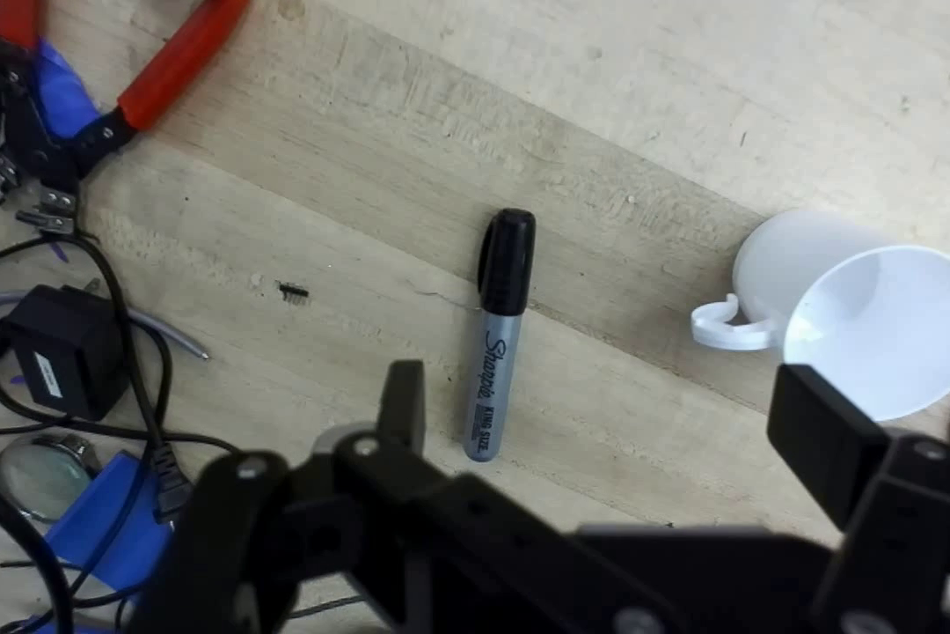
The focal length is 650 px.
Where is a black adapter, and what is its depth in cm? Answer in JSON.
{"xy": [71, 351], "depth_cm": 30.9}
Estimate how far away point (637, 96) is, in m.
0.29
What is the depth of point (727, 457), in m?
0.36
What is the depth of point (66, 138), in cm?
31.7
